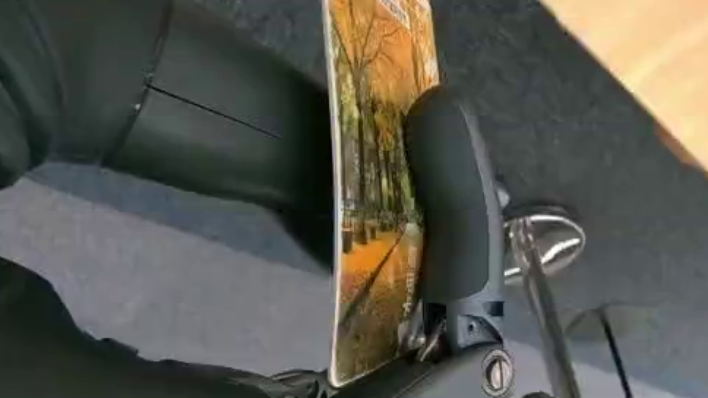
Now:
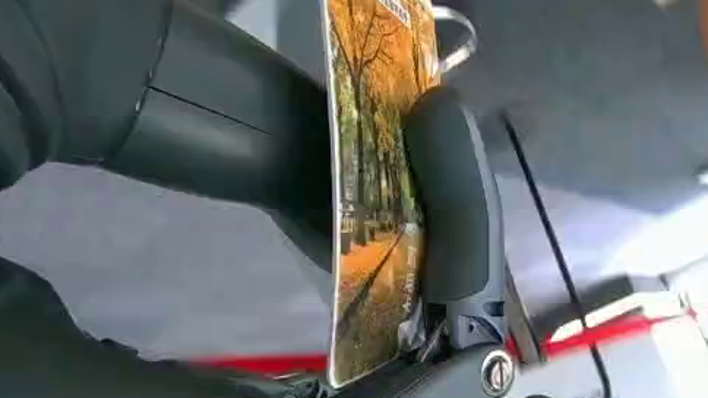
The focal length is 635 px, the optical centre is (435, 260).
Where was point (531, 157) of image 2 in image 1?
[624, 351]
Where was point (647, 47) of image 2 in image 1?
out of view
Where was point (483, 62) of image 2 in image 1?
[586, 260]
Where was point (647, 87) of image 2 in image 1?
out of view
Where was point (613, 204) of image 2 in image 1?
out of view
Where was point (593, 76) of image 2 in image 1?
[695, 283]
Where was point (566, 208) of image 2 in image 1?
out of view
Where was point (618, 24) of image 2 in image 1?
out of view
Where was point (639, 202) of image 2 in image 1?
out of view
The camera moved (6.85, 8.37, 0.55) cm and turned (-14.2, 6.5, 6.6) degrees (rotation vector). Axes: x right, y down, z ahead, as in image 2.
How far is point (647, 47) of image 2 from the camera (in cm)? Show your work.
Match in image 1: out of view, so can't triangulate
Depth by eye ≈ 210.6 cm
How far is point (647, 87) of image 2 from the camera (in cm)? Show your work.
Match in image 1: out of view, so can't triangulate
Depth by eye ≈ 236.4 cm
